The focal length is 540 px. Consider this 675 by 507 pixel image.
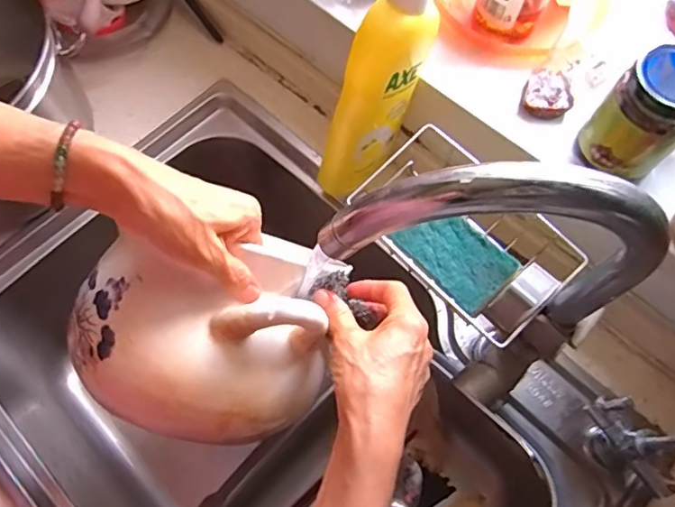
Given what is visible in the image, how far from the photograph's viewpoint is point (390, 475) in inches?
12.37

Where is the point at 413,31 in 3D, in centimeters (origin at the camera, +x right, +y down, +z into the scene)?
(6.0, -17.7, 43.6)

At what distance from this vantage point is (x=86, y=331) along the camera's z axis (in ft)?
1.246

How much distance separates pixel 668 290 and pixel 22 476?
60.4cm

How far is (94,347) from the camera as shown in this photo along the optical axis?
1.232 ft

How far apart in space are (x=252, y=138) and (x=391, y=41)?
0.260 m

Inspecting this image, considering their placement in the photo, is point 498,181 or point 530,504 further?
point 530,504

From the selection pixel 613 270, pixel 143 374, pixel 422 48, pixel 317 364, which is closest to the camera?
pixel 613 270

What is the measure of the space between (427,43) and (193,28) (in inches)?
13.62

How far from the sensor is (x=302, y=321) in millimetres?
358

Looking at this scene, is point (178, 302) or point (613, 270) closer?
point (613, 270)

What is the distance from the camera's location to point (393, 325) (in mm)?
369

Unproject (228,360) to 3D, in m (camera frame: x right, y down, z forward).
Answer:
(-0.075, 0.073, 0.367)

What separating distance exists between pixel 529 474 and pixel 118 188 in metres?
0.496

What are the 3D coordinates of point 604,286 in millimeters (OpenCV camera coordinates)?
(165, 20, 347)

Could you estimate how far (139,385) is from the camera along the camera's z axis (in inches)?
14.54

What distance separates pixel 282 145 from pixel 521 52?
0.895 ft

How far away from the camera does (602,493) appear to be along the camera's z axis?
0.500m

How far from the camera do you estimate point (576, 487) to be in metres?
0.506

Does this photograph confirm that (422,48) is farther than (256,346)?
Yes

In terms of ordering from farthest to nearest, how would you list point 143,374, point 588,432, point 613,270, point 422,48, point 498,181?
point 588,432, point 422,48, point 143,374, point 613,270, point 498,181

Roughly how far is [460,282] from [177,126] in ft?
1.289

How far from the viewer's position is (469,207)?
0.254m
